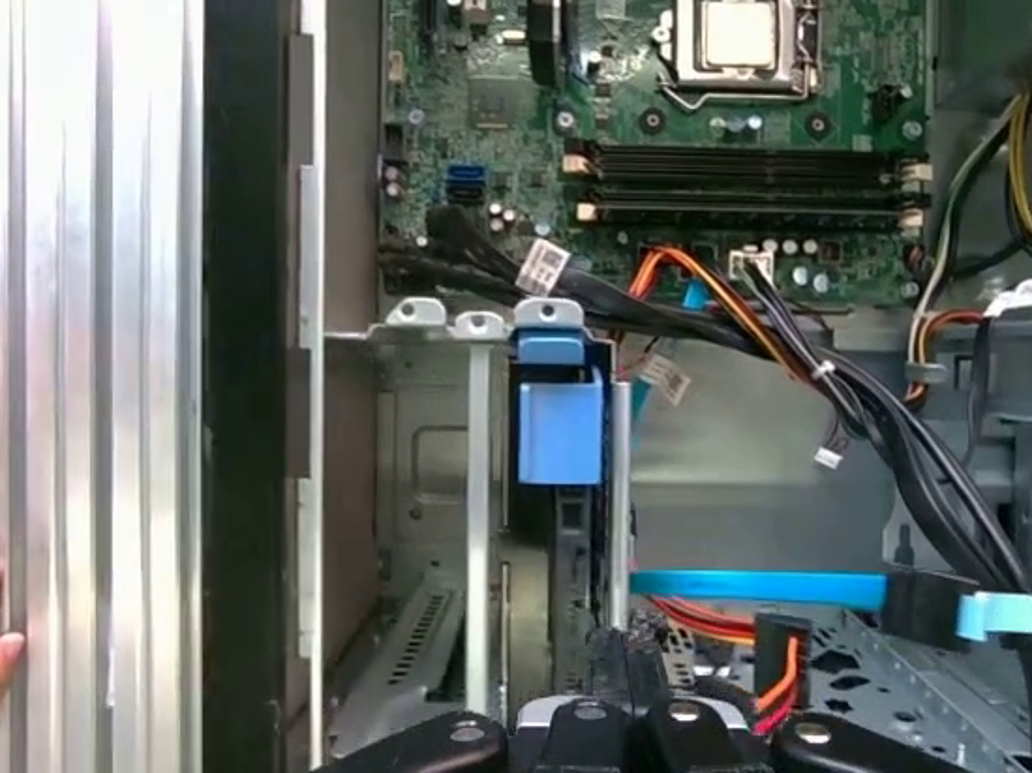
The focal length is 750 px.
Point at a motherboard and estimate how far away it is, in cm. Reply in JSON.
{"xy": [618, 83], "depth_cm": 33.1}
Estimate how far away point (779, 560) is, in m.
0.355
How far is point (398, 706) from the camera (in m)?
0.222
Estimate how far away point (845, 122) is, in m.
0.333
